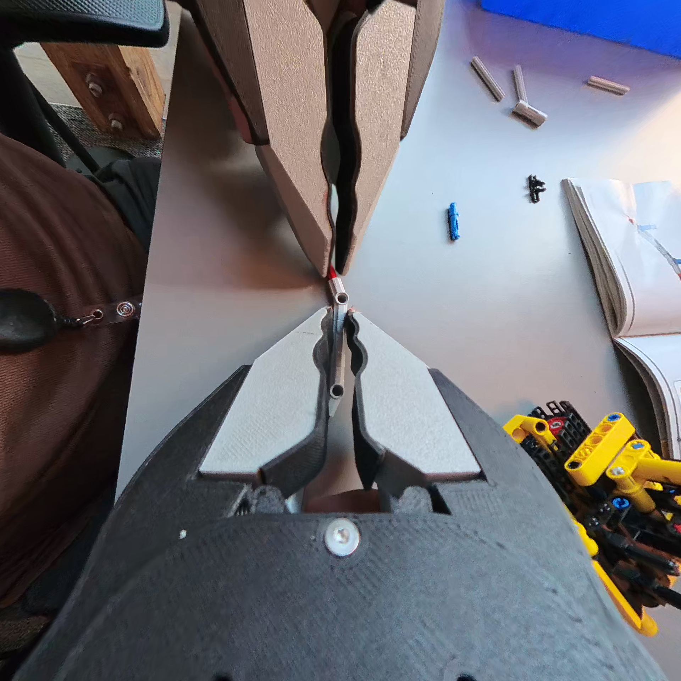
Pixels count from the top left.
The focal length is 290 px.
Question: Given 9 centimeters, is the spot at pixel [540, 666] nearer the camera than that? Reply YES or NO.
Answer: YES

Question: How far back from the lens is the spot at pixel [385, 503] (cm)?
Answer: 12.2

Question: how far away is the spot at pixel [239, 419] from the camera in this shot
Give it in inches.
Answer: 3.0

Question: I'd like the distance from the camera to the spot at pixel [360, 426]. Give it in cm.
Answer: 7.5

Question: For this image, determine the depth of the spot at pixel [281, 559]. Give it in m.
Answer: 0.047

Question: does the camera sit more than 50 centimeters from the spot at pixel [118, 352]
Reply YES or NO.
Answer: NO

